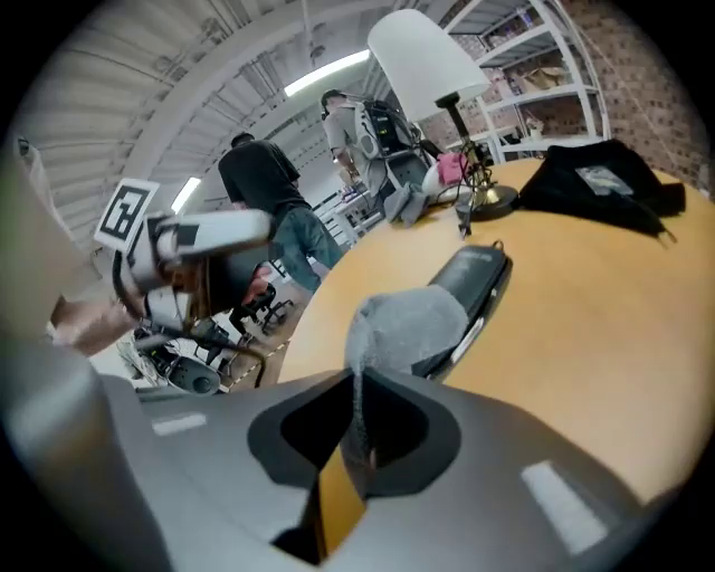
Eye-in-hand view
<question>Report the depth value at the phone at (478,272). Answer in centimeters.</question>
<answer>11.8</answer>
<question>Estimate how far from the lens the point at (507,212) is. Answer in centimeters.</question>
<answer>22.0</answer>
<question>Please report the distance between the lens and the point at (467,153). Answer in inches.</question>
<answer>8.8</answer>
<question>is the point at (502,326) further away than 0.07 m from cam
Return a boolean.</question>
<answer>True</answer>
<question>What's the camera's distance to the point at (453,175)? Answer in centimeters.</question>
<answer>36.6</answer>
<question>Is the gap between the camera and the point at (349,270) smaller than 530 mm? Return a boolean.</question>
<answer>True</answer>
